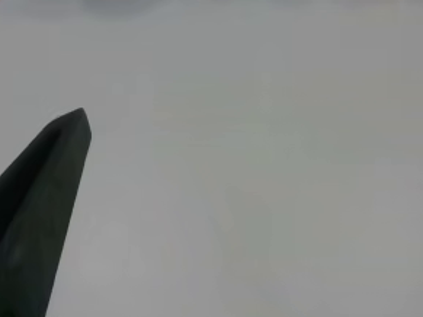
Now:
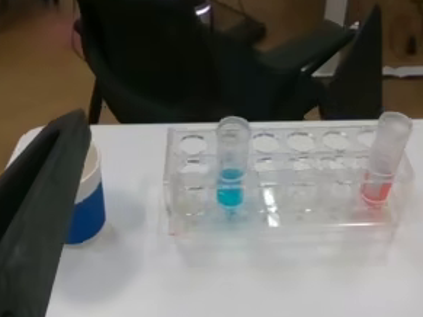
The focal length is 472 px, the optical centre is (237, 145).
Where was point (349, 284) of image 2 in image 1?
[361, 11]
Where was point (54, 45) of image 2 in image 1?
out of view
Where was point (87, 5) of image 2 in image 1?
out of view
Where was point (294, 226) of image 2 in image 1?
out of view
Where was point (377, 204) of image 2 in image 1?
out of view
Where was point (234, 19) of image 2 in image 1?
out of view
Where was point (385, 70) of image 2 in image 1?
out of view
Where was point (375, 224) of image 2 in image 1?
out of view
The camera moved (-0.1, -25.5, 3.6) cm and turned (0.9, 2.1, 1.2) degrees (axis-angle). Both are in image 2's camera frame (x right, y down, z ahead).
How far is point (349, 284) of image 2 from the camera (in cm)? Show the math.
Same point in image 1: (361, 11)
Lens distortion: small
Without the rotation = (361, 11) rotated by (-0.9, -2.1, -1.2) degrees = (339, 18)
Shift in y = 18 - 284 = -266 px
Pixels from centre = 18 - 145 = -127 px
Depth = (focal length * move down - pixels from centre * move ahead) / shift = (472 * (-25.5) - (-127) * 3.6) / (-266) = (-12036 - (-457.2)) / (-266) = -11578.8 / (-266) = 43.5 cm
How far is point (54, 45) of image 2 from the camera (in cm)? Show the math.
Same point in image 1: out of view, so can't triangulate
Depth ~ 209.7 cm
